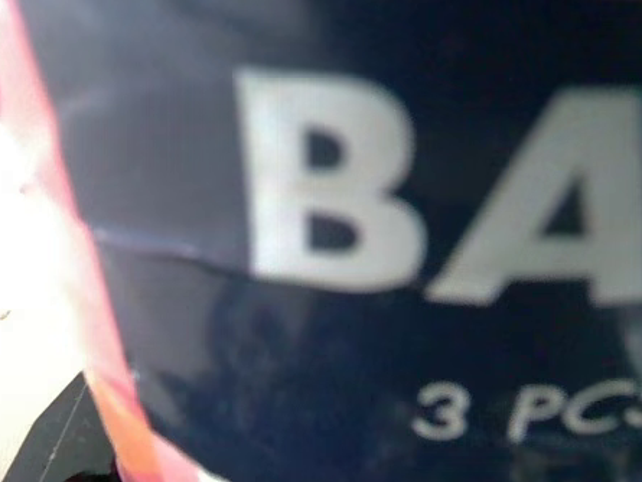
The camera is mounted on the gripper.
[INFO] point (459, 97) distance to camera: 3.6 cm
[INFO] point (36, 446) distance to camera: 6.4 cm
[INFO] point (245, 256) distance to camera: 4.4 cm
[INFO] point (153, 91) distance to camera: 4.0 cm
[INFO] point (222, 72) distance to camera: 3.8 cm
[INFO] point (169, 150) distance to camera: 4.2 cm
